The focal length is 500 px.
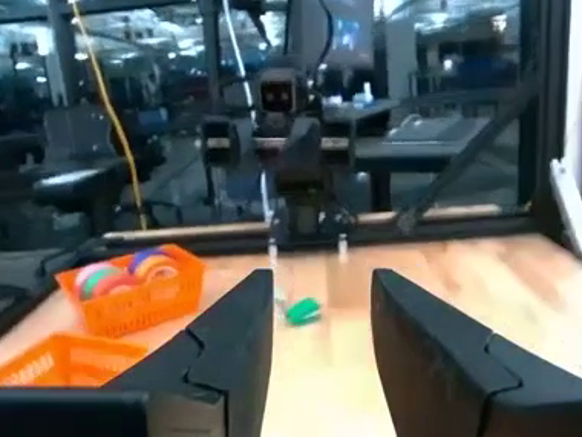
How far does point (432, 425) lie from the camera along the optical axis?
0.246 ft

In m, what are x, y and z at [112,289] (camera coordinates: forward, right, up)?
(0.554, -0.202, -0.079)

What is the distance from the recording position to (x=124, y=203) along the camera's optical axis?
8.721 ft

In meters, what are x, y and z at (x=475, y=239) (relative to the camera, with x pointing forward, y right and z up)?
(0.768, 0.281, -0.032)

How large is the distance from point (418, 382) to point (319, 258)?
662 mm

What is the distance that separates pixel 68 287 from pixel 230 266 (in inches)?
9.51

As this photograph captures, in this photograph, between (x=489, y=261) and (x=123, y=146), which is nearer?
(x=489, y=261)

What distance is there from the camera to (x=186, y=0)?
11.097ft

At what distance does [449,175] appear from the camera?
0.76 m

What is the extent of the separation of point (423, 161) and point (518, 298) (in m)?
0.70

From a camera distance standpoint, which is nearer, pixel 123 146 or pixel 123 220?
pixel 123 220

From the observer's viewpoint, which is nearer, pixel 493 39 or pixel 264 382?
pixel 264 382

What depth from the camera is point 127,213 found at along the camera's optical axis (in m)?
2.65

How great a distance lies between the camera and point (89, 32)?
11.122ft

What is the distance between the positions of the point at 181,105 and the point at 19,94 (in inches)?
45.25

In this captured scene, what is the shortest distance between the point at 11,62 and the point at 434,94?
9.967 feet

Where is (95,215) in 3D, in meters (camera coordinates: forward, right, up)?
(2.338, -0.936, 0.015)

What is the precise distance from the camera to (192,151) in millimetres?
3599

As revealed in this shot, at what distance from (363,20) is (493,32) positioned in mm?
2439

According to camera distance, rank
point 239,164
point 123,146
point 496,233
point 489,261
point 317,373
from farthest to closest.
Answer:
1. point 123,146
2. point 496,233
3. point 489,261
4. point 239,164
5. point 317,373

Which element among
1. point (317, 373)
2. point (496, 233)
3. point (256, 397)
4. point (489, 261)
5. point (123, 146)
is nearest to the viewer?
point (256, 397)

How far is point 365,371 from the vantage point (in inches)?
17.87

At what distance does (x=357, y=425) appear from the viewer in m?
0.39
